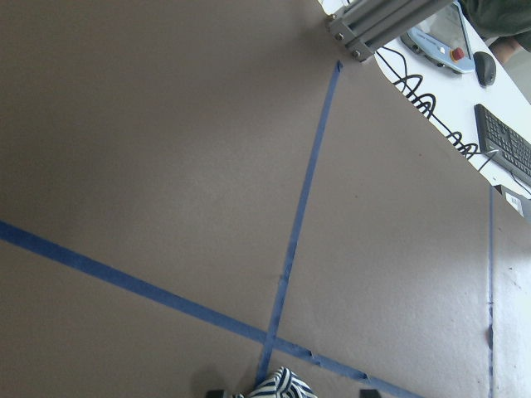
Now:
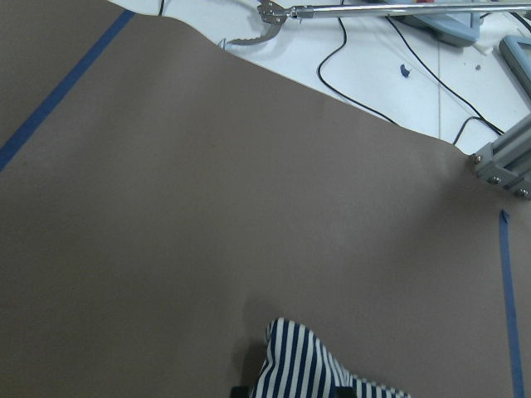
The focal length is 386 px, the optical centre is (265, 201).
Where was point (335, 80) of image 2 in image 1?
out of view
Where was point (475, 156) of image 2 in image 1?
[332, 15]
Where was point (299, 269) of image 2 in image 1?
[170, 35]
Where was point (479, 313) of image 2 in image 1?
[300, 117]
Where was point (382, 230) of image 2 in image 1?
[244, 36]
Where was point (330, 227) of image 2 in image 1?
[203, 17]
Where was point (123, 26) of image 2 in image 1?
out of view
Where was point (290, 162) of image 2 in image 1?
out of view
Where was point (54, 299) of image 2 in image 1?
out of view
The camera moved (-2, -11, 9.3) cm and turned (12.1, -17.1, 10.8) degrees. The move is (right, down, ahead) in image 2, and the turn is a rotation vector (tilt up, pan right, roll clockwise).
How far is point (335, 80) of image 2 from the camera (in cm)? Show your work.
Same point in image 1: out of view, so can't triangulate
Estimated depth ≈ 57.7 cm
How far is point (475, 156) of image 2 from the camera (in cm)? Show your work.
Same point in image 1: (332, 15)
Lens distortion: small
With the camera's turn undone = (332, 15) rotated by (-12.1, 17.1, -10.8) degrees = (419, 76)
Shift in y = 76 − 156 = -80 px
Pixels from centre = 76 − 201 = -125 px
Depth = (focal length × move down − pixels from centre × move ahead) ÷ shift = (386 × (-11) − (-125) × 9.3) ÷ (-80) = (-4246 − (-1162.5)) ÷ (-80) = -3083.5 ÷ (-80) = 38.5 cm
